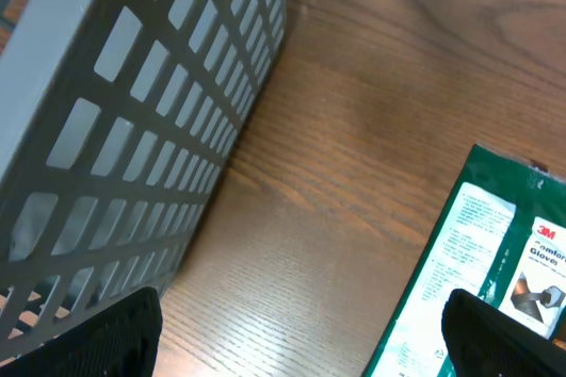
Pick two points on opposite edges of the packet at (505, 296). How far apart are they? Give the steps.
Real size ~ 13.1 cm
Opposite edges: (421, 256), (560, 323)
Apparent size = sqrt((560 - 421)**2 + (323 - 256)**2) = 154 px
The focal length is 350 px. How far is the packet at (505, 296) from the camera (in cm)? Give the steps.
Depth = focal length * real size / apparent size = 350 * 13.1 / 154 = 29.8 cm
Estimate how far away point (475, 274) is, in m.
0.31
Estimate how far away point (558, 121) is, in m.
0.33
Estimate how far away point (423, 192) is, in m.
0.34
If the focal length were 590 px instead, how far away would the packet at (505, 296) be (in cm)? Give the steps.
Depth = focal length * real size / apparent size = 590 * 13.1 / 154 = 50.2 cm
